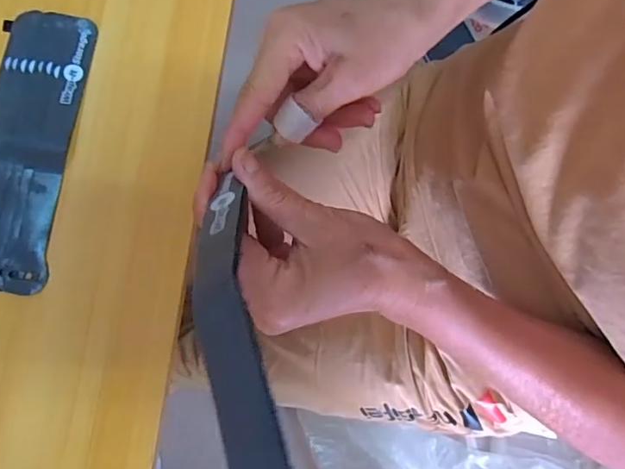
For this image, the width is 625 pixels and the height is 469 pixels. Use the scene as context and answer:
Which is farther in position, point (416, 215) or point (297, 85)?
point (416, 215)

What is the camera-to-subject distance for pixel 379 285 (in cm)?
24.1

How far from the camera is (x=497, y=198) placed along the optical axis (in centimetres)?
32.8

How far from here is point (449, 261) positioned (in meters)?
0.383

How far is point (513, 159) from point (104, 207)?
10.53 inches

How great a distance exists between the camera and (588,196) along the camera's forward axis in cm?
25.1

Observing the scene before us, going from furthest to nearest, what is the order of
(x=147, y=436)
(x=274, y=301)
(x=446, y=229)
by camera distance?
(x=446, y=229) → (x=147, y=436) → (x=274, y=301)

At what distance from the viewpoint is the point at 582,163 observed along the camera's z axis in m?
0.253

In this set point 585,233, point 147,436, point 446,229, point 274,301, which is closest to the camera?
point 274,301

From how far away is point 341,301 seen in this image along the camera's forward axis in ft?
0.765

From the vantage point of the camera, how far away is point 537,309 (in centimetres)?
32.6

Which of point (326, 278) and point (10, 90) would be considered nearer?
point (326, 278)

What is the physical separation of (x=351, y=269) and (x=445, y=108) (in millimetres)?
209

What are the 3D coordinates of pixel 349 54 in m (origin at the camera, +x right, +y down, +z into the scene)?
(0.018, -0.089, 0.236)

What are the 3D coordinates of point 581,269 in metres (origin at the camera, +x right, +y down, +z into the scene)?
(0.141, 0.017, 0.271)

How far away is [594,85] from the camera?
0.788 feet

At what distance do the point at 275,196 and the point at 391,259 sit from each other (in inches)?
2.51

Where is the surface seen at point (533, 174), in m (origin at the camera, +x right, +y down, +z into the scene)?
(0.127, -0.036, 0.291)

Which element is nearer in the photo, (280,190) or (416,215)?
(280,190)

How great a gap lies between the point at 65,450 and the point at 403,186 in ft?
1.049

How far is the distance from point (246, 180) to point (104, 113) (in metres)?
0.171

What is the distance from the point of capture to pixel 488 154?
0.329 metres

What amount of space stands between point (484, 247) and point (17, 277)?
31.5cm
